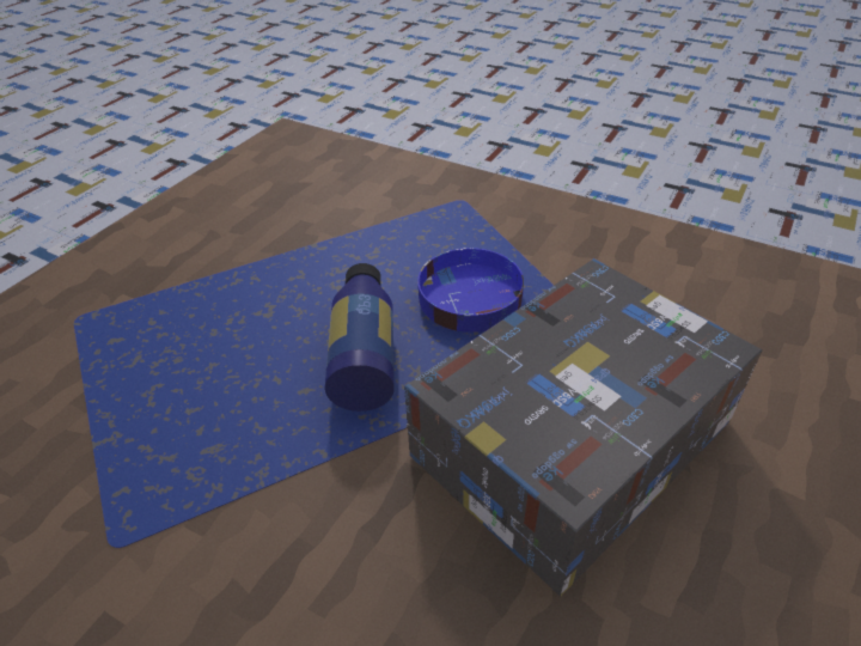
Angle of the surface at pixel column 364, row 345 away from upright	78 deg
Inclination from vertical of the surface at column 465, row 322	1 deg
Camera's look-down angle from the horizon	43 deg
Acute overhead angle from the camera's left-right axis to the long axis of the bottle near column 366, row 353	87 deg
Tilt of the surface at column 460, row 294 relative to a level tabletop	0 deg
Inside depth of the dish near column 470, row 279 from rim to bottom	1.7 centimetres
